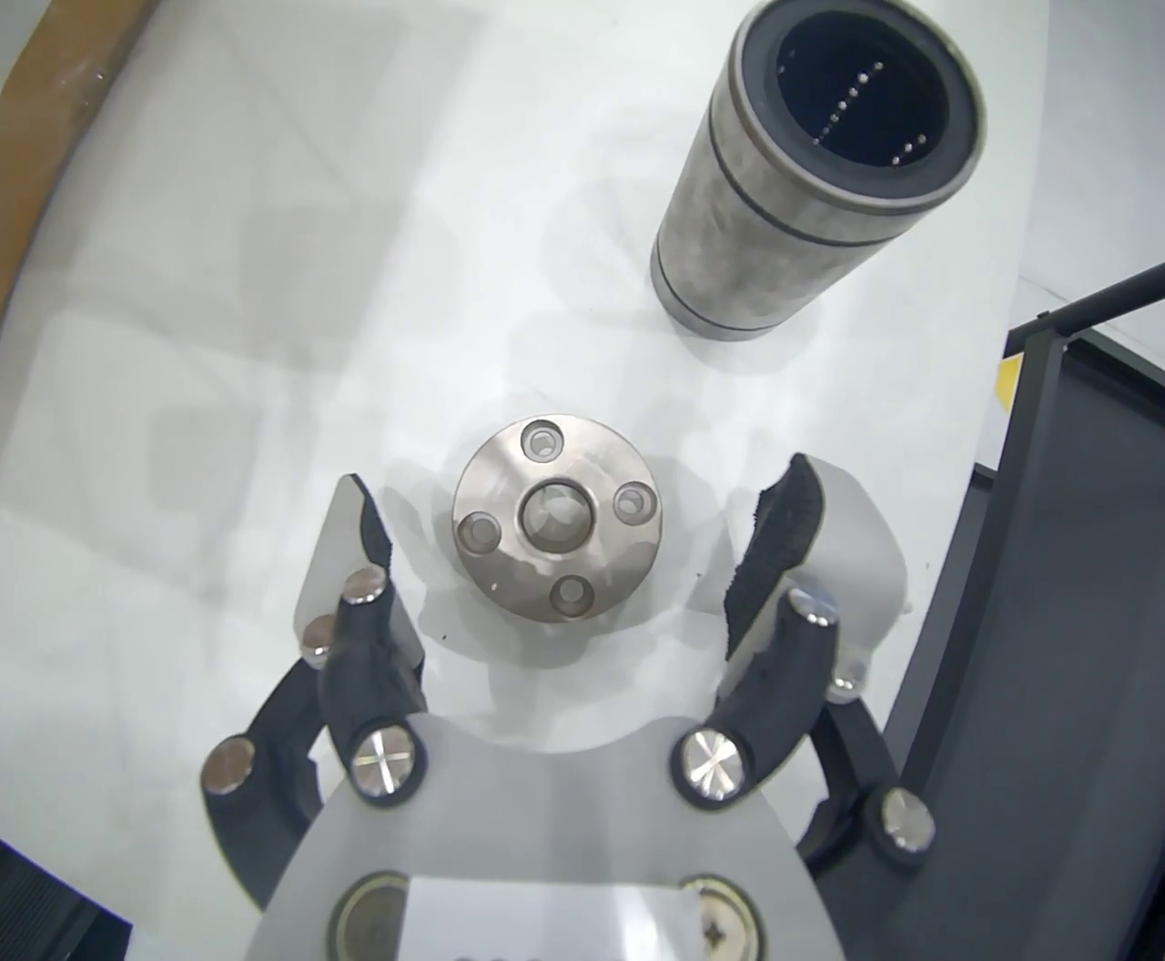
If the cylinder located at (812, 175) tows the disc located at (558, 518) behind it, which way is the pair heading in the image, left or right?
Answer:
right
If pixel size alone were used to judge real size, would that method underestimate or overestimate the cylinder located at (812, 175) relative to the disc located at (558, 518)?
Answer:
overestimate
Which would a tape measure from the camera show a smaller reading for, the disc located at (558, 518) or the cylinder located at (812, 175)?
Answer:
the cylinder
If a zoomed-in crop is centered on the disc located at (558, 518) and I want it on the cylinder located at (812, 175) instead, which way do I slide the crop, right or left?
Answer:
right
